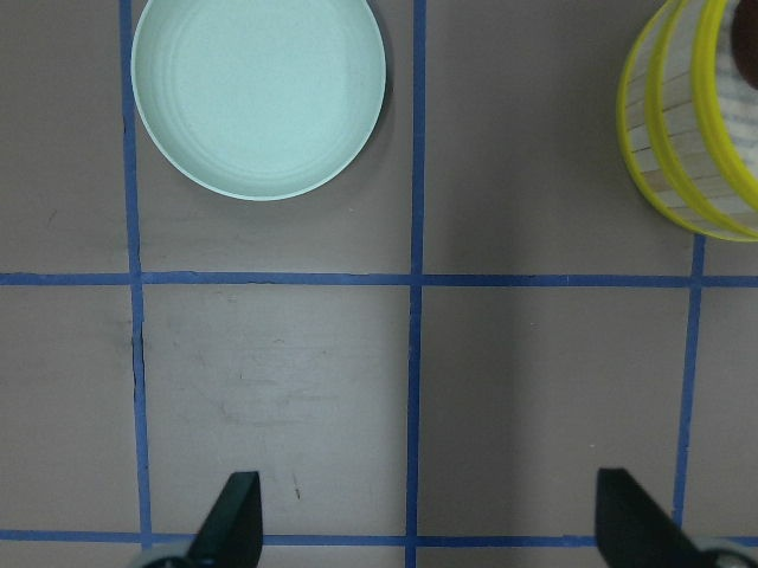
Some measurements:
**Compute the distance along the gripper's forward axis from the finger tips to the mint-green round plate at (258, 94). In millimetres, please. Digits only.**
311

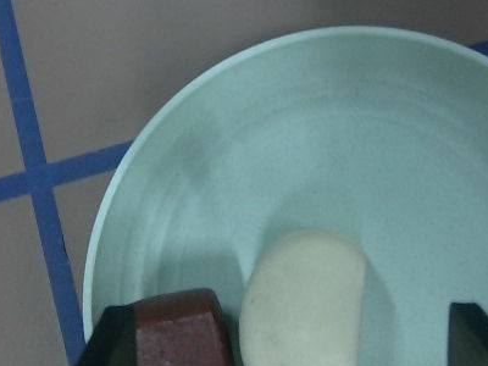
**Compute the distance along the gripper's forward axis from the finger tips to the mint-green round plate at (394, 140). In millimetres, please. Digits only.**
68

